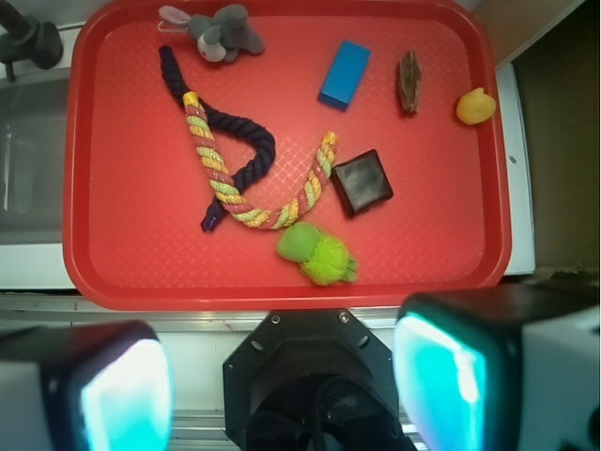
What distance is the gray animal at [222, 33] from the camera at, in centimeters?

26.6

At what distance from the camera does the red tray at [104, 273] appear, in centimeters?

28.2

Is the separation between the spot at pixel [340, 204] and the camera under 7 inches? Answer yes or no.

No

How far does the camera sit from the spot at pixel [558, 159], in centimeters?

26.8

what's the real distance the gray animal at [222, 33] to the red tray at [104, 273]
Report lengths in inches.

9.6

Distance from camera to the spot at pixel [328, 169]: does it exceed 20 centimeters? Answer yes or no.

Yes

